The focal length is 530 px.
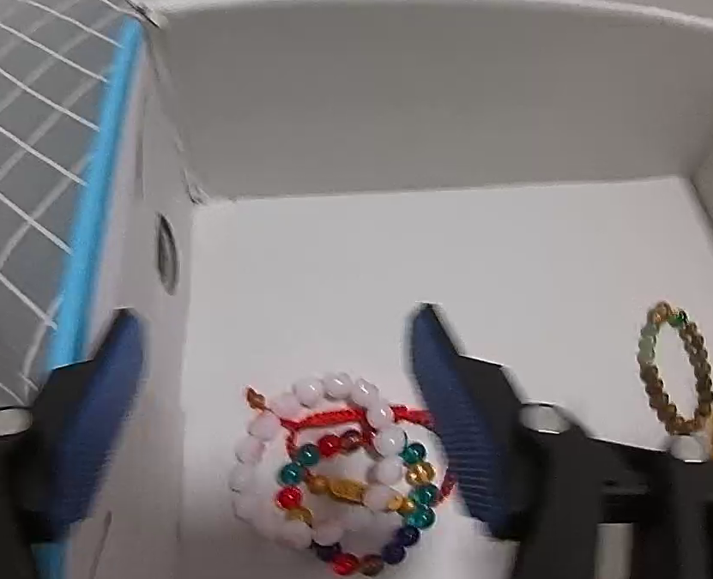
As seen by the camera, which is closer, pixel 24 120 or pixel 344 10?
pixel 344 10

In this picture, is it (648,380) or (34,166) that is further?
(34,166)

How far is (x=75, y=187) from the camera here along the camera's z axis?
0.874 ft

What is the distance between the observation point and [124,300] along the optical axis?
14.3 cm

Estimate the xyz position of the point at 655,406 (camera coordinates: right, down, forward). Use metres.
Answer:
(0.152, 0.065, 0.234)

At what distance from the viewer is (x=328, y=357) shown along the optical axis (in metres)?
0.237

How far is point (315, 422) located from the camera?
0.707ft

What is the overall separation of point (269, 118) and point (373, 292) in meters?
0.095

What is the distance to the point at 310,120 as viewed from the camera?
0.229m

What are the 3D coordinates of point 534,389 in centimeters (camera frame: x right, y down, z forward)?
(8.4, 4.9, 23.7)

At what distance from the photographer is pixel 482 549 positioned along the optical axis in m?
0.202

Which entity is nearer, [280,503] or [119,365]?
[119,365]

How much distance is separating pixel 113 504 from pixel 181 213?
0.504ft

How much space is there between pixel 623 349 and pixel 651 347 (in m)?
0.017

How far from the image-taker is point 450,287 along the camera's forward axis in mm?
259

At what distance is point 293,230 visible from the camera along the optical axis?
0.875ft

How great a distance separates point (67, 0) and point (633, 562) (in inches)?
19.42

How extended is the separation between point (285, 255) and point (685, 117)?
0.246 metres

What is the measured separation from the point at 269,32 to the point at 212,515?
7.74 inches

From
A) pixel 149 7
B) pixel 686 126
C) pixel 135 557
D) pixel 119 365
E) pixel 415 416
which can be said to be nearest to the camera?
pixel 119 365

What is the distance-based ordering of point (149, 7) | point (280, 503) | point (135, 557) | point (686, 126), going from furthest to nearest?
point (686, 126) > point (280, 503) > point (149, 7) > point (135, 557)

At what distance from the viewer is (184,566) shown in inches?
7.42

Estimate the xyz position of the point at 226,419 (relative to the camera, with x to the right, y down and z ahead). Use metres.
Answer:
(-0.054, 0.057, 0.220)
